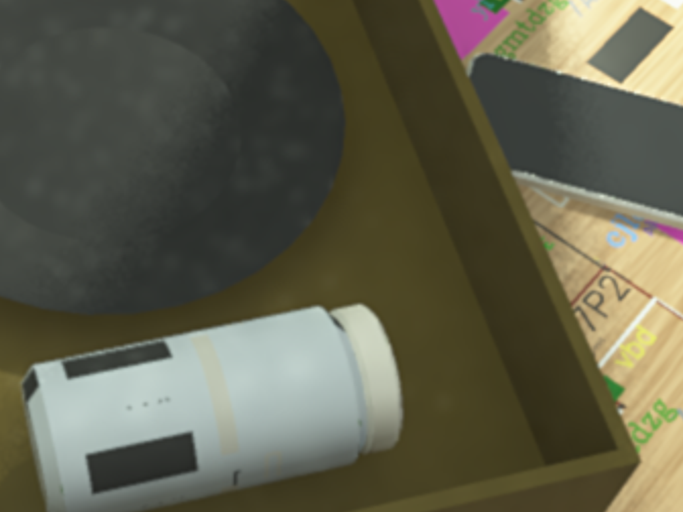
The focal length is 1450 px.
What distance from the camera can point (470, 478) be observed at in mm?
634

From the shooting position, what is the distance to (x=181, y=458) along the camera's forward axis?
1.844 ft

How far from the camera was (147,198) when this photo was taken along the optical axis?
69.0cm

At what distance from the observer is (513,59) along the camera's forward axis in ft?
2.508

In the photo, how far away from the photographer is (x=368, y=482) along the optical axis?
626 millimetres

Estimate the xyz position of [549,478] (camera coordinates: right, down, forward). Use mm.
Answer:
(80, 85, 558)

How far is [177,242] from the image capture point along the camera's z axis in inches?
26.54

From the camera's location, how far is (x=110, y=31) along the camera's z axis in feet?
2.444

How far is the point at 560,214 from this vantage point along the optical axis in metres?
0.724

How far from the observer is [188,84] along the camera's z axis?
28.81 inches
